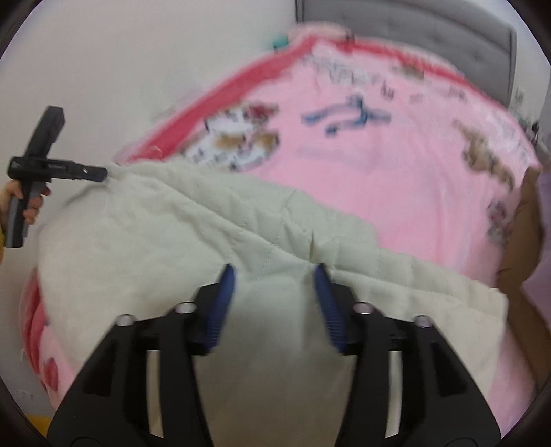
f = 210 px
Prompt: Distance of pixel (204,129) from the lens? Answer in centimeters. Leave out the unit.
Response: 39.1

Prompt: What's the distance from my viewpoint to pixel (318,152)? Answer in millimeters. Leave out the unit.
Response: 318

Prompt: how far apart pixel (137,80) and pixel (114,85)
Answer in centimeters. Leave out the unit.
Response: 9.3

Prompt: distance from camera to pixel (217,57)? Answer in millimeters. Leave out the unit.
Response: 726

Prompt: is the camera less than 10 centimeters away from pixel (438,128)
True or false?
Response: False.

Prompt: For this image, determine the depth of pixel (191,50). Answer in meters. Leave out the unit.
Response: 0.601

